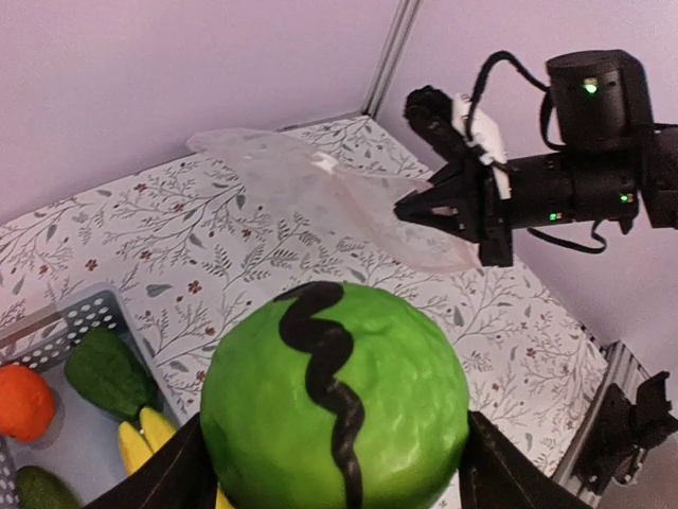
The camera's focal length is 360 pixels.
* **camera range to the spot at pixel [135, 298]:** 376 mm
* **closer: the spot at pixel [307, 54] or the green ball at [334, 408]:** the green ball at [334, 408]
* **distance the spot at pixel [233, 180] to the spot at pixel [242, 382]:** 497 mm
* **the spot at pixel [242, 382] or the spot at pixel [137, 263] in front:** the spot at pixel [242, 382]
* **camera-to-spot at pixel [233, 180] distance:** 530 mm
* **the spot at pixel [473, 435] distance from lens:** 77 mm
